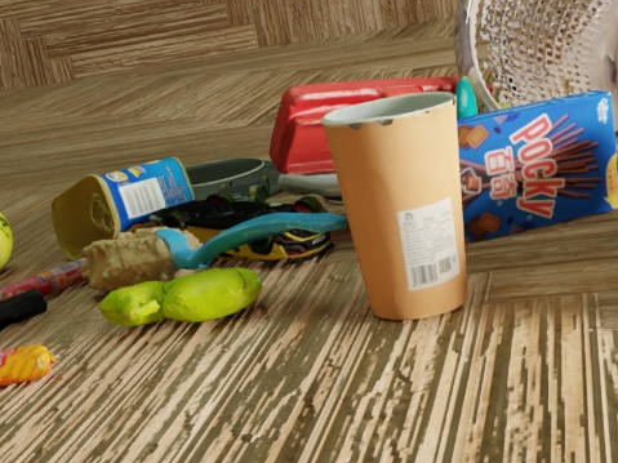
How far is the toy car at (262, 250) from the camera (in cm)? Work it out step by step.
Opposite edges: (155, 214), (324, 212)
Actual span ~ 13.0 cm
Apparent span = sqrt((324 - 155)**2 + (214 - 212)**2) = 169 px
Focal length ~ 1180 px
Distance = focal length * actual span / apparent span = 1180 * 13.0 / 169 = 90.8 cm
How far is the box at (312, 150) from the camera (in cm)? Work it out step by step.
Opposite edges: (275, 127), (478, 111)
Actual span ~ 16.4 cm
Apparent span = sqrt((478 - 275)**2 + (127 - 111)**2) = 204 px
Distance = focal length * actual span / apparent span = 1180 * 16.4 / 204 = 94.9 cm
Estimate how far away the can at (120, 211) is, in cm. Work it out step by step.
Opposite edges: (54, 232), (184, 167)
Actual span ~ 12.1 cm
Apparent span = sqrt((184 - 54)**2 + (232 - 167)**2) = 145 px
Distance = focal length * actual span / apparent span = 1180 * 12.1 / 145 = 98.5 cm
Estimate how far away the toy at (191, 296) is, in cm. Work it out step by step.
Opposite edges: (103, 316), (262, 284)
Actual span ~ 10.4 cm
Apparent span = sqrt((262 - 103)**2 + (316 - 284)**2) = 162 px
Distance = focal length * actual span / apparent span = 1180 * 10.4 / 162 = 75.8 cm
